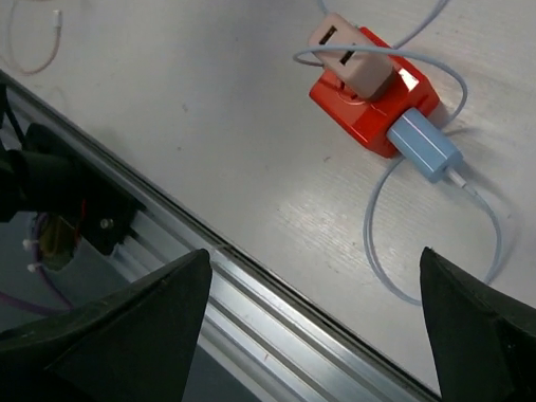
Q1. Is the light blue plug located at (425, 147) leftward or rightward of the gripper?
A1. Right.

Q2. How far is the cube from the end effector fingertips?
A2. 14.9 centimetres.

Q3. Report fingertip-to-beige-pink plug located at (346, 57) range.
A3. 13.1 centimetres.

